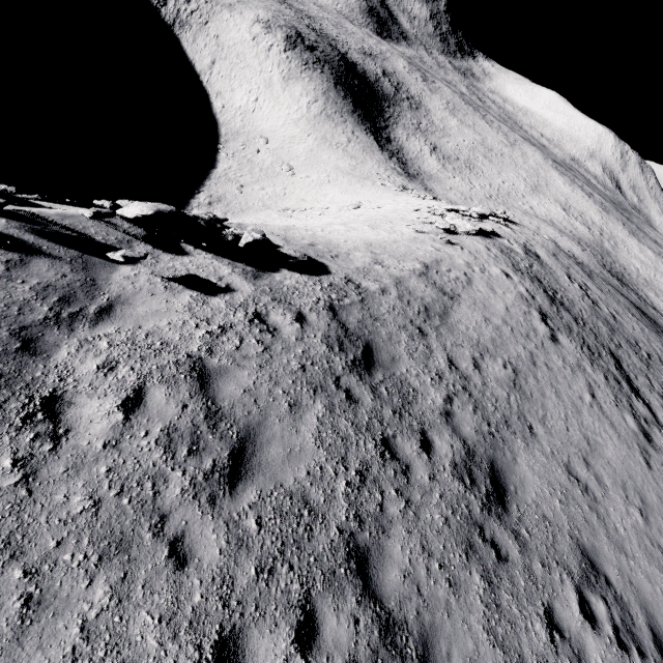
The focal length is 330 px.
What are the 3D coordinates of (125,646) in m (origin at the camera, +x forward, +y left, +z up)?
(3.64, 2.26, -3.46)

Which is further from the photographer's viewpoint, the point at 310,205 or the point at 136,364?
the point at 310,205

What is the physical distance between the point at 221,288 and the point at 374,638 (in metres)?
7.39

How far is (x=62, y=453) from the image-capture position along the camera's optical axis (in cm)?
448

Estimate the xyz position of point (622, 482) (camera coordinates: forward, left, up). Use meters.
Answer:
(9.72, -8.52, -4.42)

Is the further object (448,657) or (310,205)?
(310,205)

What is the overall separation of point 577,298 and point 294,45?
248 ft

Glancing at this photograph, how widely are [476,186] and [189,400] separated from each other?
281 feet

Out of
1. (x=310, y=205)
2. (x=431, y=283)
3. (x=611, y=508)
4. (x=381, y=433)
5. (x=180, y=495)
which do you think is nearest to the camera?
(x=180, y=495)

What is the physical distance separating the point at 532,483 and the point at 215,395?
7719 millimetres

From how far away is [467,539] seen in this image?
20.7ft

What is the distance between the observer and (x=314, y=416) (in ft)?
21.6

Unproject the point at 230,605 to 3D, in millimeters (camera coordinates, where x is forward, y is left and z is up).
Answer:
(4234, 1290, -3500)

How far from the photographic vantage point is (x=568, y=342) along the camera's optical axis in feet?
48.6

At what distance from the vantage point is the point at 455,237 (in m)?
20.5

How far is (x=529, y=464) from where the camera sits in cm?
845

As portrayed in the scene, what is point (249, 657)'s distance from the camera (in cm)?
400

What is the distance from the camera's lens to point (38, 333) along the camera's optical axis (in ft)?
18.9

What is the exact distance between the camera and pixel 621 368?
1558 cm

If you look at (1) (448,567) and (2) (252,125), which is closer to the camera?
(1) (448,567)

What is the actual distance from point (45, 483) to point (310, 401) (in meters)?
4.14

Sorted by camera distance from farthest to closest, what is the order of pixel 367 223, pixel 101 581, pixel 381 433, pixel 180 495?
pixel 367 223 > pixel 381 433 > pixel 180 495 > pixel 101 581

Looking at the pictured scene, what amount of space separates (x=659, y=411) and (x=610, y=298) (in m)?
12.4
